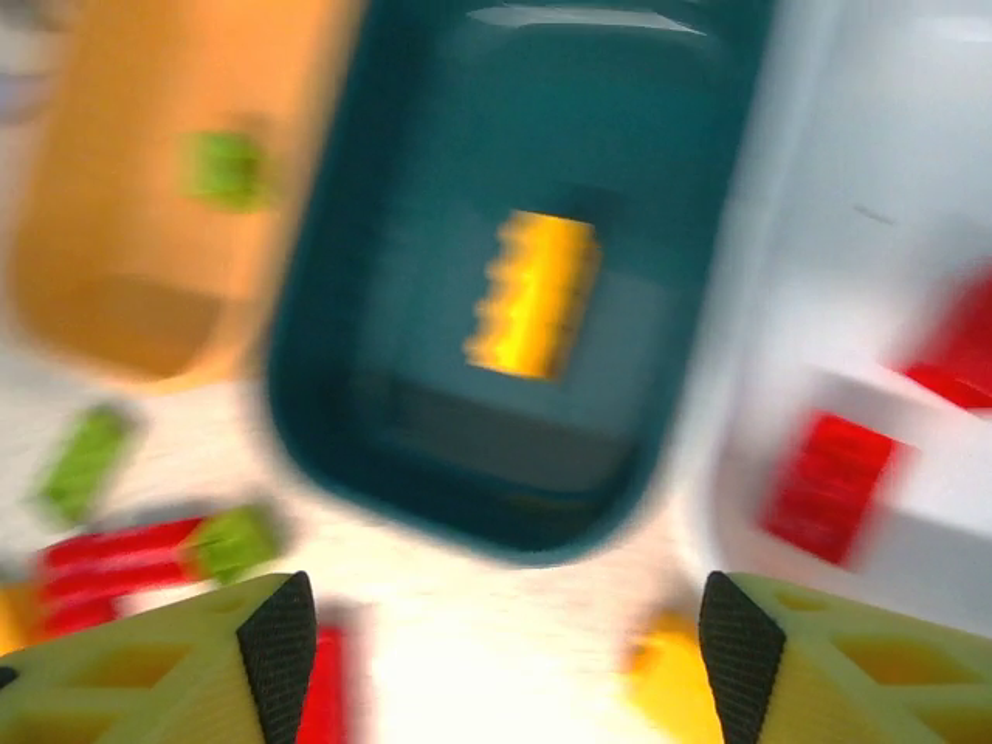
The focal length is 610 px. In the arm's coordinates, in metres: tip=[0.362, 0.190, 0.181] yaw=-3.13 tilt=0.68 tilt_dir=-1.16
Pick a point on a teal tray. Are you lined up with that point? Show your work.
Teal tray: pixel (597, 115)
Spot straight below the gripper: (604, 537)
Gap right in the picture ≈ -0.004 m
Gap up in the picture ≈ 0.179 m
Picture right, in the arm's axes = (cos(yaw), sin(yaw)) = (cos(-3.13), sin(-3.13)) = (-1.000, -0.012)
Picture up, in the arm's axes = (-sin(yaw), cos(yaw)) = (0.012, -1.000)
Move = gap right · picture right + gap up · picture up = -0.004 · (-1.000, -0.012) + 0.179 · (0.012, -1.000) = (0.006, -0.179) m
New position = tip + move = (0.362, 0.190) + (0.006, -0.179) = (0.368, 0.011) m
Length of the move = √(0.006² + (-0.179)²) = 0.179 m
Lined up (within 0.02 m)? 0.179 ≥ 0.02, so no
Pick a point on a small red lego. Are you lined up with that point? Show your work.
Small red lego: pixel (817, 510)
Spot straight below the gripper: (604, 537)
Gap right in the picture ≈ 0.068 m
Gap up in the picture ≈ 0.006 m
Picture right, in the arm's axes = (cos(yaw), sin(yaw)) = (cos(-3.13), sin(-3.13)) = (-1.000, -0.012)
Picture up, in the arm's axes = (-sin(yaw), cos(yaw)) = (0.012, -1.000)
Move = gap right · picture right + gap up · picture up = 0.068 · (-1.000, -0.012) + 0.006 · (0.012, -1.000) = (-0.068, -0.007) m
New position = tip + move = (0.362, 0.190) + (-0.068, -0.007) = (0.294, 0.183) m
Length of the move = √((-0.068)² + (-0.007)²) = 0.068 m
Lined up (within 0.02 m)? 0.068 ≥ 0.02, so no
